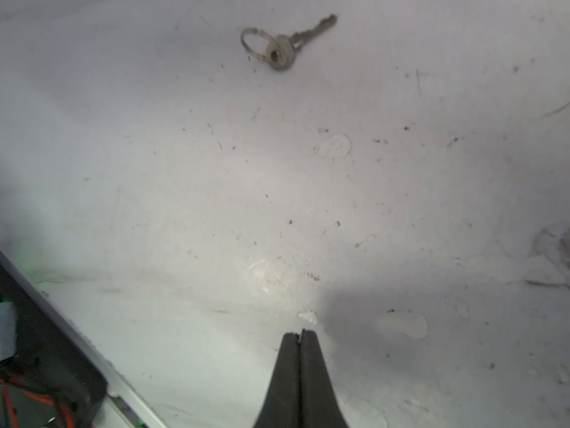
Q: Give the depth of the spot at 159,176 relative to the camera. In centimeters, please.
A: 15
Q: Is the spot at 197,297 farther from the camera than the spot at 450,315, or is it the other way around?
A: spot at 197,297
Q: Compute the depth of the spot at 60,166 in camera coordinates. In centimeters, please.
A: 18
Q: Camera-to-spot at 507,92 range (centimeters)?
A: 10
